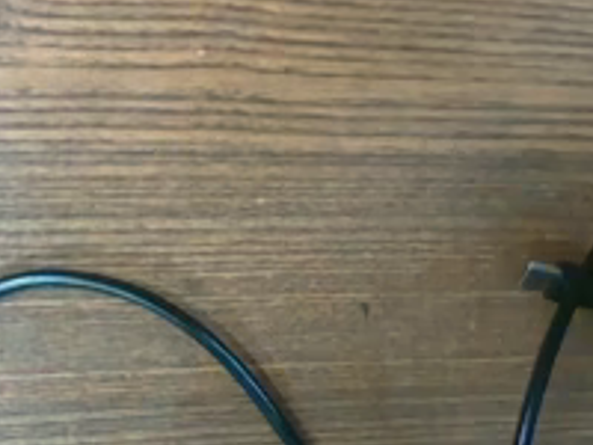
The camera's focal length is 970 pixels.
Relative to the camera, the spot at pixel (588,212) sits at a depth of 0.22 metres.
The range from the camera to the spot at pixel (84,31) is 0.20 metres.
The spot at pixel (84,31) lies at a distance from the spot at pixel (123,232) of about 0.04 metres.
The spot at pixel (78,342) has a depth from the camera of 0.20 metres.
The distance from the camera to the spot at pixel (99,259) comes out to 0.20 metres.
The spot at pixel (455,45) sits 0.21 metres from the camera.
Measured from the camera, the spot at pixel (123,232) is 0.20 metres away.
